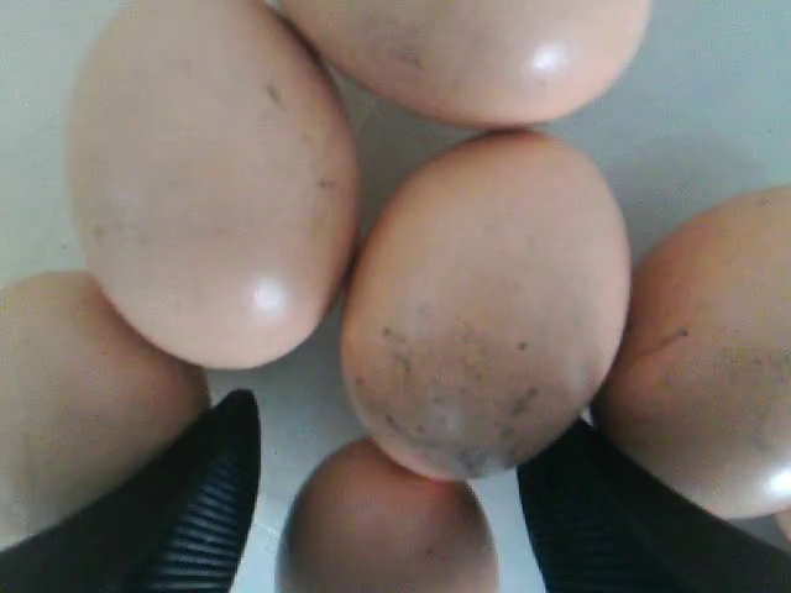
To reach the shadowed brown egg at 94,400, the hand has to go left.
